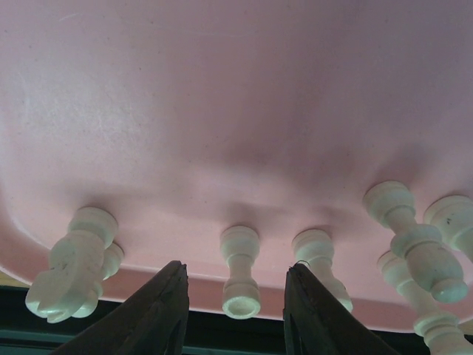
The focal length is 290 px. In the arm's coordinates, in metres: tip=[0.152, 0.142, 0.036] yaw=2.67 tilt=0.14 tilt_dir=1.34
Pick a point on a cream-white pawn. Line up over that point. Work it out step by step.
Cream-white pawn: pixel (312, 245)
Where the gripper would land: (240, 279)
Offset right in the image ≈ 0.030 m
Offset up in the image ≈ -0.005 m (as if seen from straight overhead; perspective puts the point's pixel above the landing spot)
Image right, in the arm's axes = (cos(yaw), sin(yaw)) = (cos(2.67), sin(2.67)) = (-0.891, 0.454)
Image up, in the arm's axes = (-sin(yaw), cos(yaw)) = (-0.454, -0.891)
Move = offset right × image right + offset up × image up = 0.030 × (-0.891, 0.454) + (-0.005) × (-0.454, -0.891) = (-0.024, 0.018) m
Target = tip + move = (0.152, 0.142) + (-0.024, 0.018) = (0.128, 0.160) m
Distance to move = √((-0.024)² + 0.018²) = 0.030 m
Lined up before moving (within 0.02 m)? 0.030 ≥ 0.02, so no
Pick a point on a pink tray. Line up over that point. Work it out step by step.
Pink tray: pixel (194, 118)
Where the gripper would land: (240, 279)
Offset right in the image ≈ -0.013 m
Offset up in the image ≈ 0.046 m
Image right, in the arm's axes = (cos(yaw), sin(yaw)) = (cos(2.67), sin(2.67)) = (-0.891, 0.454)
Image up, in the arm's axes = (-sin(yaw), cos(yaw)) = (-0.454, -0.891)
Move = offset right × image right + offset up × image up = -0.013 × (-0.891, 0.454) + 0.046 × (-0.454, -0.891) = (-0.009, -0.047) m
Target = tip + move = (0.152, 0.142) + (-0.009, -0.047) = (0.143, 0.095) m
Distance to move = √((-0.009)² + (-0.047)²) = 0.048 m
Lined up before moving (within 0.02 m)? 0.048 ≥ 0.02, so no
